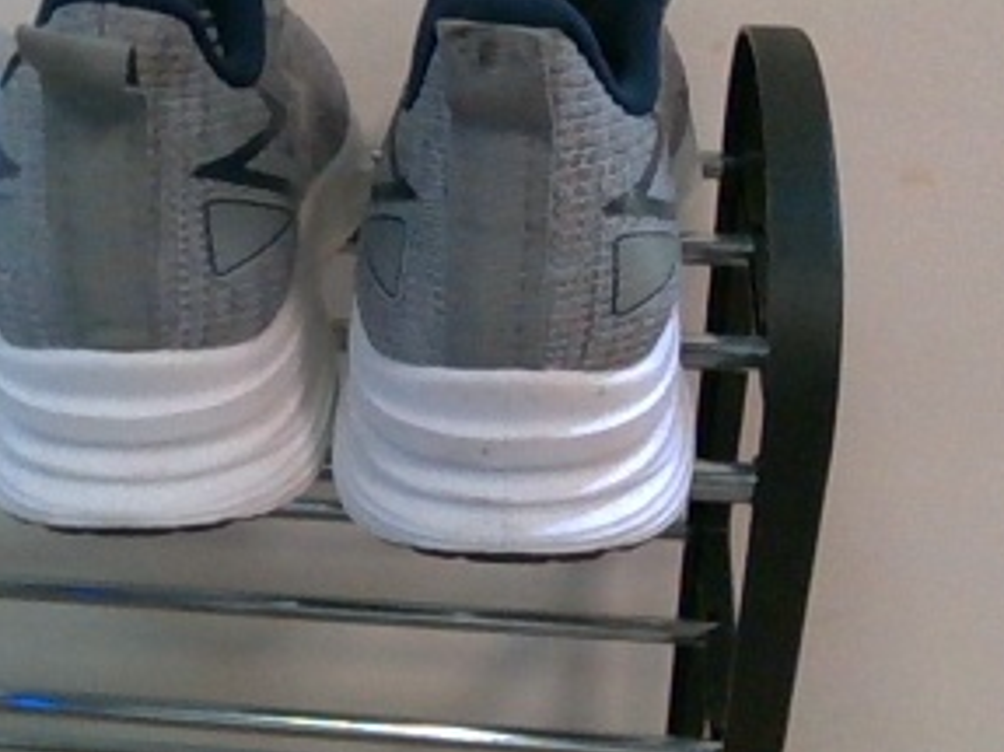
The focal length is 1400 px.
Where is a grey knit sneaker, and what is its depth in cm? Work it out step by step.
Location: (515, 424)
Edge pixels: (365, 230), (676, 230)
Size in the image = 676 - 365 = 311 px
Actual size ≈ 6.8 cm
Distance from the camera = focal length × actual size / size in the image = 1400 × 6.8 / 311 = 30.6 cm
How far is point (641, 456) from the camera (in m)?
0.315
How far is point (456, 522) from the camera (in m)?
0.314
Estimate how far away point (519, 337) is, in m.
0.296
